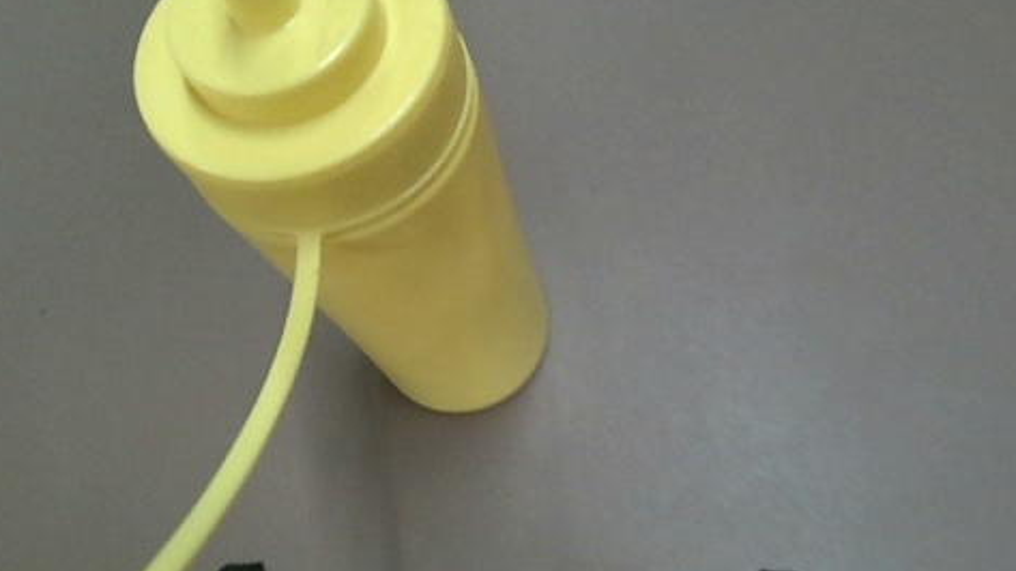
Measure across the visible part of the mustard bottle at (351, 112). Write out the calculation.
Real size ≈ 5.7 cm
Endpoints: (237, 227), (449, 15)
Size in pixels = √((449 − 237)² + (227 − 15)²) = 300 px
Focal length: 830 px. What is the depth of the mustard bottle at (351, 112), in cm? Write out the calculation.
Distance from the camera = focal length × real size / size in pixels = 830 × 5.7 / 300 = 15.8 cm
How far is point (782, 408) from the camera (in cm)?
28.2
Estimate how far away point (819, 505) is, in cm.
26.9
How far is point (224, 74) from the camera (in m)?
0.143
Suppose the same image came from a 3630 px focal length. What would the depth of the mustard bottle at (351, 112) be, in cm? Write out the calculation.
Distance from the camera = focal length × real size / size in pixels = 3630 × 5.7 / 300 = 69.0 cm
